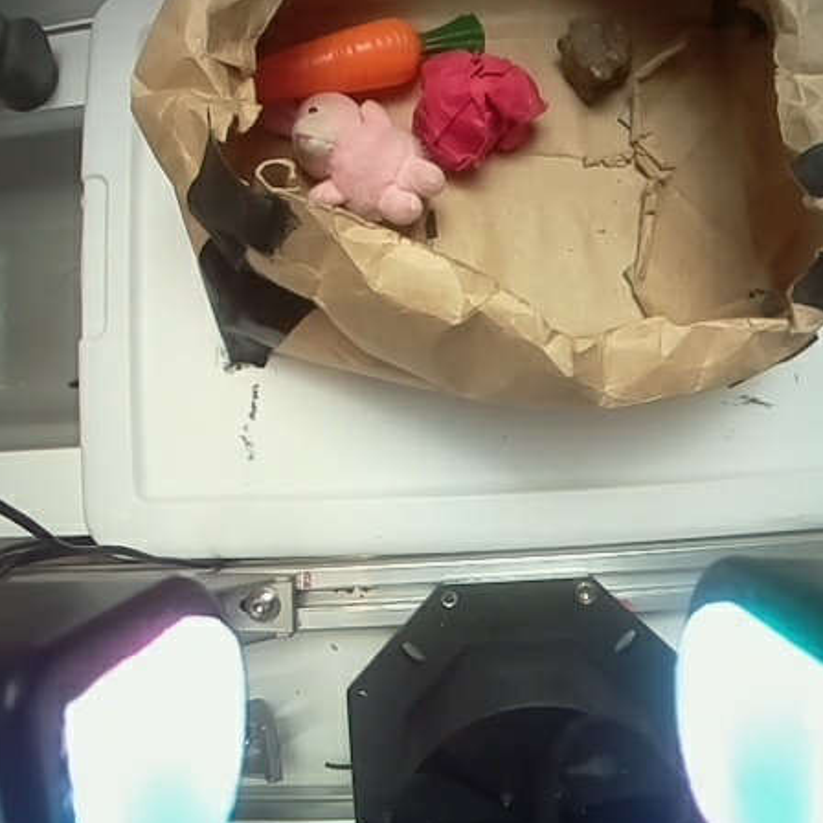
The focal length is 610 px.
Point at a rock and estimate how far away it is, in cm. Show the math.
Location: (594, 52)
Edge pixels: (571, 21), (618, 87)
Size in the image = √((618 − 571)² + (87 − 21)²) = 81 px
Physical size ≈ 3.8 cm
Distance from the camera = focal length × physical size ÷ size in the image = 610 × 3.8 ÷ 81 = 28.6 cm
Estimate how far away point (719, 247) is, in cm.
29.1
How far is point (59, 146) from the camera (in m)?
0.31
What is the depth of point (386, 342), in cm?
19.0
